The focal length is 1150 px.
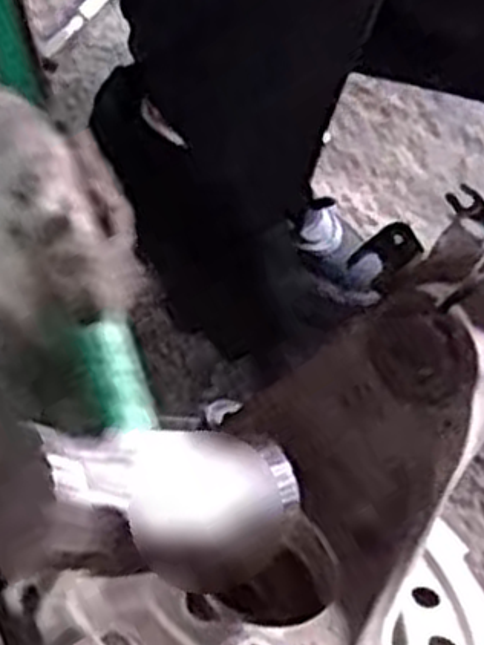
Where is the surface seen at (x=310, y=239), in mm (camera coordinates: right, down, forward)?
(43, -53, 738)

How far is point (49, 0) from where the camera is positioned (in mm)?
943

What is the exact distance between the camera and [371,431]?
57.6cm

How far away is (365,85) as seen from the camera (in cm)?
94.1

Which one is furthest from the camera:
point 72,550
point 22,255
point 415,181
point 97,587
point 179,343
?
point 415,181

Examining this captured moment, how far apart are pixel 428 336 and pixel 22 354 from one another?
0.280 m

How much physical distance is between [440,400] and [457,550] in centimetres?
15.0

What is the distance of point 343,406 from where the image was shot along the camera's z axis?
57.9cm

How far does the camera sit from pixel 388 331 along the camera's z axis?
56.4 centimetres

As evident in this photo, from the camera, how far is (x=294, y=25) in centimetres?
67.0

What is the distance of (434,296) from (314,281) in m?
0.199

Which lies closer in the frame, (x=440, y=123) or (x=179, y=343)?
(x=179, y=343)

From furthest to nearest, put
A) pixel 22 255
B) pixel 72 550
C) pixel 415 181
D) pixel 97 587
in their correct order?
pixel 415 181, pixel 97 587, pixel 22 255, pixel 72 550

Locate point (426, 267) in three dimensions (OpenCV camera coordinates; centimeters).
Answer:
(8.9, -2.7, 56.6)

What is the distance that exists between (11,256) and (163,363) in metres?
0.338

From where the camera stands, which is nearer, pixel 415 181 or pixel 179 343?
pixel 179 343

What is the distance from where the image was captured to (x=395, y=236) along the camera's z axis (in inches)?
24.14

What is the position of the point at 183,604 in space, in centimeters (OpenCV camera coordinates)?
(-2.8, 13.2, 54.9)

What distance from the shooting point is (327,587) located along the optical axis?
1.828 feet

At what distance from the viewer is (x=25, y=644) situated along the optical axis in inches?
19.65

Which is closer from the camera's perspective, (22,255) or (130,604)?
(22,255)

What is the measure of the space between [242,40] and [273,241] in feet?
0.440

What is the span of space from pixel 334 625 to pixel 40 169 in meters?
0.260
